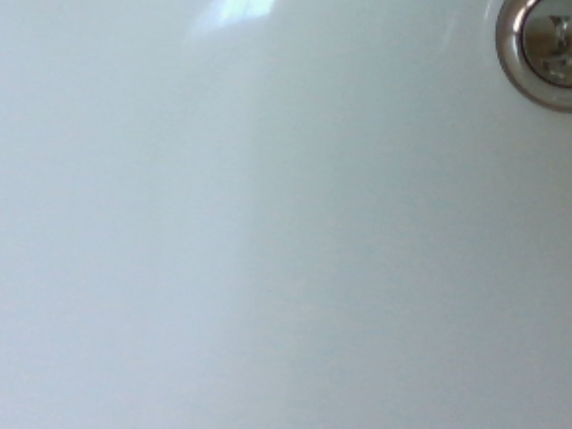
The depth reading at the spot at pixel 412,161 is 404 mm.
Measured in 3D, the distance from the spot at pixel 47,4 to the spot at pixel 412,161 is 136 mm.
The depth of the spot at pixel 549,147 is 406 mm.
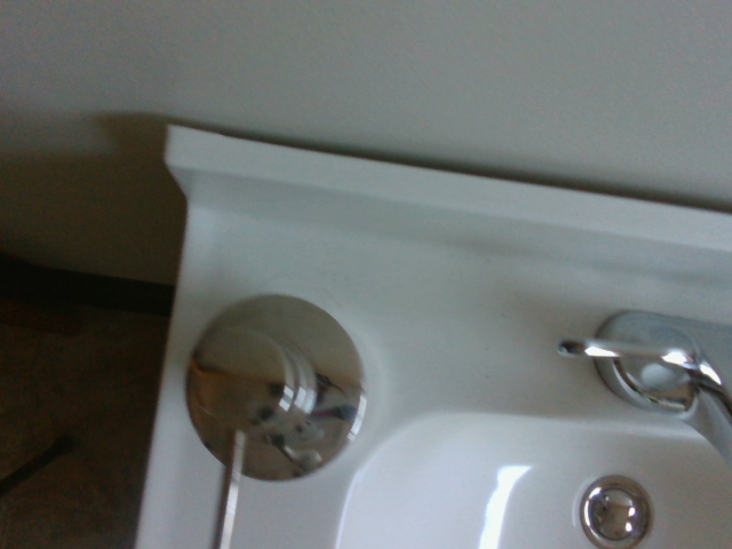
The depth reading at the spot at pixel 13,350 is 1231 mm.
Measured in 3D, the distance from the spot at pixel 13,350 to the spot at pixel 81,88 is 1040 mm.
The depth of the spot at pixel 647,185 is 364 mm.
